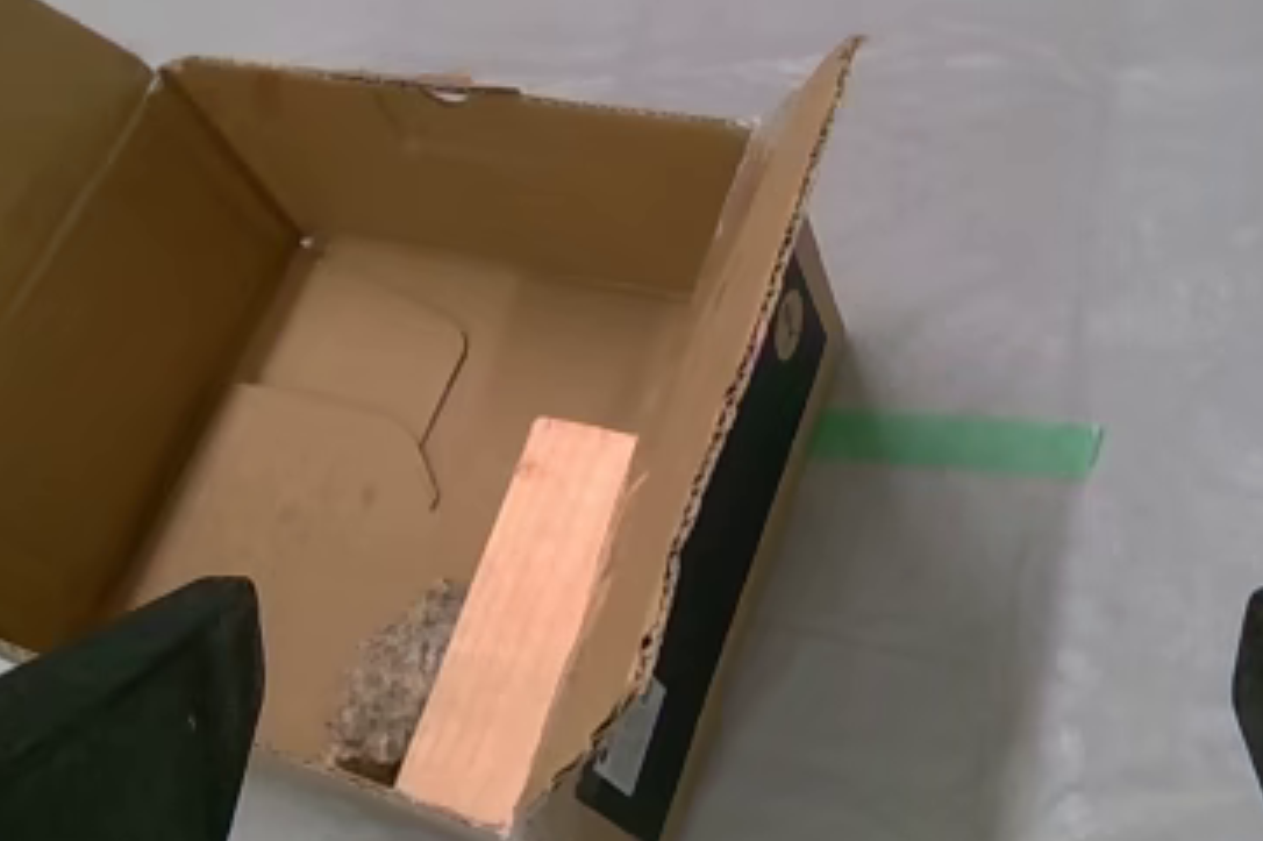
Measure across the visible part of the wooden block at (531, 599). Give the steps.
Physical size: about 11.8 cm
Opposite edges: (451, 810), (597, 428)
Apparent size = sqrt((597 - 451)^2 + (810 - 428)^2) = 409 px
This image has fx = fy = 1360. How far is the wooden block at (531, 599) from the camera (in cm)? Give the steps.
Distance = focal length * physical size / apparent size = 1360 * 11.8 / 409 = 39.2 cm
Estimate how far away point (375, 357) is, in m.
0.510
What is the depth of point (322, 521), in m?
0.480
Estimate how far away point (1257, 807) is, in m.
0.357
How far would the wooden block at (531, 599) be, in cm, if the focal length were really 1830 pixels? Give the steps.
Distance = focal length * physical size / apparent size = 1830 * 11.8 / 409 = 52.8 cm
